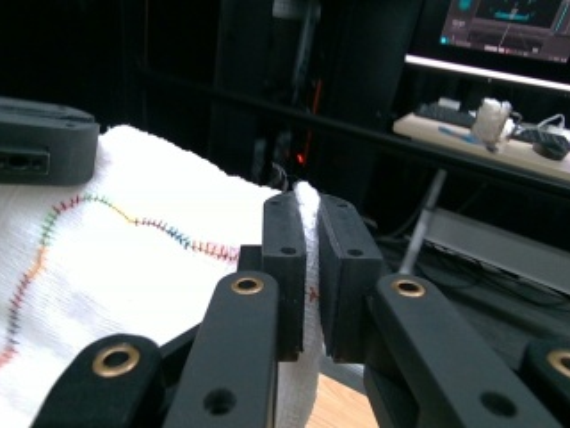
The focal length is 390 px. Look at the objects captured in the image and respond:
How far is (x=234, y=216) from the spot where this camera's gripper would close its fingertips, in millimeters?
37

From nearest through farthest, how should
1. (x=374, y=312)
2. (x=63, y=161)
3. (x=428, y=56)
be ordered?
(x=374, y=312), (x=63, y=161), (x=428, y=56)

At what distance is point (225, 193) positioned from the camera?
147 mm

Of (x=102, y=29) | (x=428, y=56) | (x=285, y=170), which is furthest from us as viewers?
(x=285, y=170)

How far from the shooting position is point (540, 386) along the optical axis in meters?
0.053

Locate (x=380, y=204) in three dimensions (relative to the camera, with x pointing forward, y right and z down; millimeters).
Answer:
(2001, 488, -50)

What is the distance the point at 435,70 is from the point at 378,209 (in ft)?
2.718

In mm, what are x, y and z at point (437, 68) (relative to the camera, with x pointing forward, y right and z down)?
(1327, 517, -494)

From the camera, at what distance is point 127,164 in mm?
148

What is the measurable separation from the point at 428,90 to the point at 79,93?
1.425 metres

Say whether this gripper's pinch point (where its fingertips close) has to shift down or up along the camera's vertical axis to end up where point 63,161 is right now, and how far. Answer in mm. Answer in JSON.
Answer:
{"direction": "up", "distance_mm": 27}

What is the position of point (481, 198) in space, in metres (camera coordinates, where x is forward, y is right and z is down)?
(1.723, 0.865, -0.067)

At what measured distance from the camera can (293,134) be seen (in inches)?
79.81

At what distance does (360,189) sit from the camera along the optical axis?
59.92 inches

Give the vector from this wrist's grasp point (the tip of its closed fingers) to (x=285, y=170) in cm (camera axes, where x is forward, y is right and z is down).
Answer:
(193.0, -0.2, -23.8)

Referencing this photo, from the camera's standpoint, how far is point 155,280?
0.136m

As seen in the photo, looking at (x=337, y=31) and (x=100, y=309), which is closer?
(x=100, y=309)

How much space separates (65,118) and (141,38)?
4.363ft

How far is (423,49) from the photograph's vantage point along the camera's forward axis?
51.98 inches

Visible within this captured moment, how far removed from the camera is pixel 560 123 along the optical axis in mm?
1255

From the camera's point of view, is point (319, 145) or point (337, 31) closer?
point (337, 31)

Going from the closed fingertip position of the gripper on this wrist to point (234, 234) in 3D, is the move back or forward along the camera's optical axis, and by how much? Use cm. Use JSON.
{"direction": "forward", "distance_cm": 2.3}

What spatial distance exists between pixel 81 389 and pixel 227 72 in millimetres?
1395

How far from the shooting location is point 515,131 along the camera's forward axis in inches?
45.37

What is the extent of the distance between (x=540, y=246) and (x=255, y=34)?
1.266 metres

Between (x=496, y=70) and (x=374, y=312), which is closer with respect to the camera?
(x=374, y=312)

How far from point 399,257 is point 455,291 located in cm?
28.5
